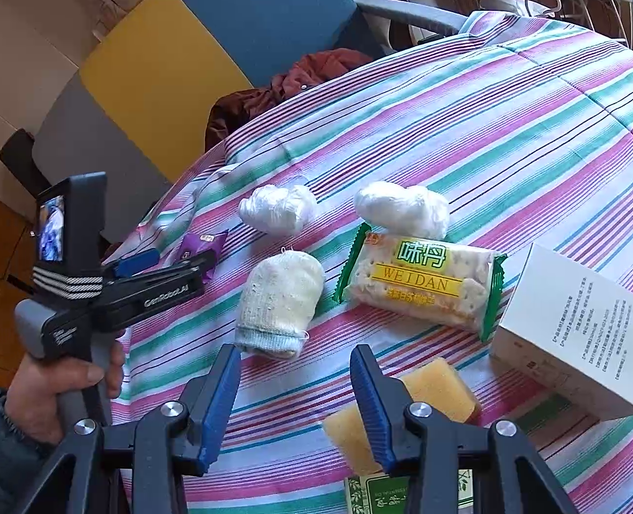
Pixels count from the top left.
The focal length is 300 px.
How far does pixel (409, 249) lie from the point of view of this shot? Close to 18.7 cm.
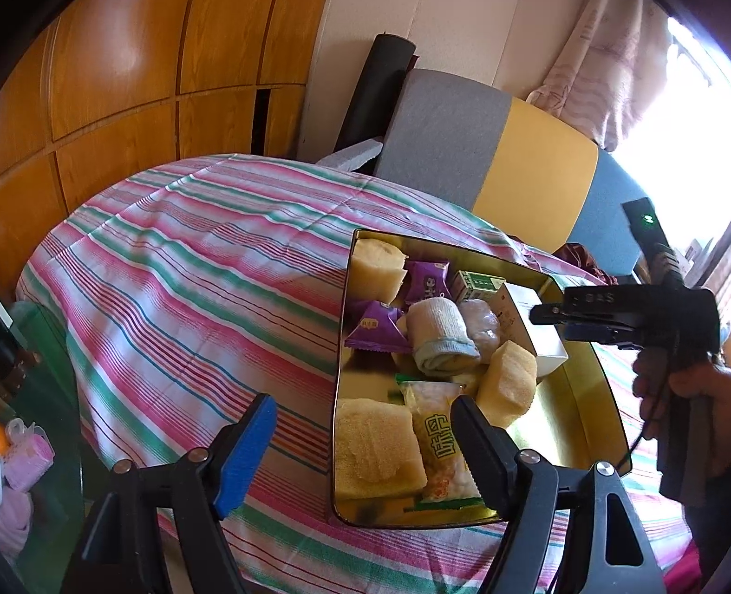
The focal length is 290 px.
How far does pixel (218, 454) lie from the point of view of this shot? Close to 6.9 cm.
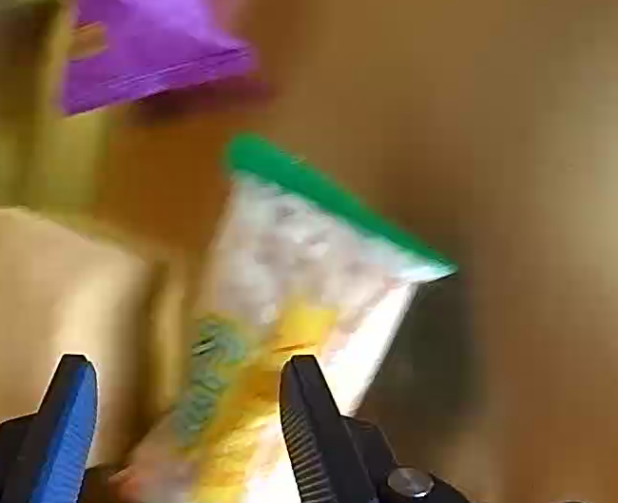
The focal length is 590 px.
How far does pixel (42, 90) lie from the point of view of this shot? Close to 17.7 cm.
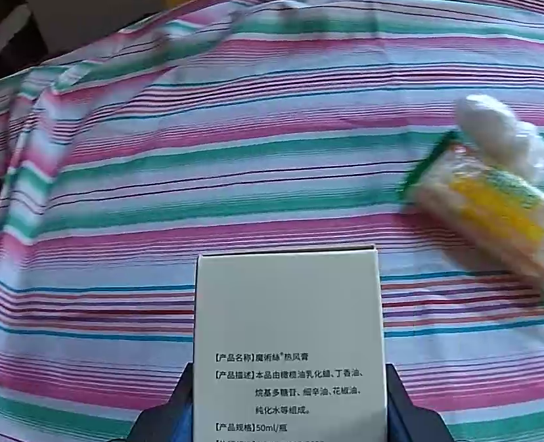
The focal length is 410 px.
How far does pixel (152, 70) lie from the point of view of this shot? Close to 34.3 cm.
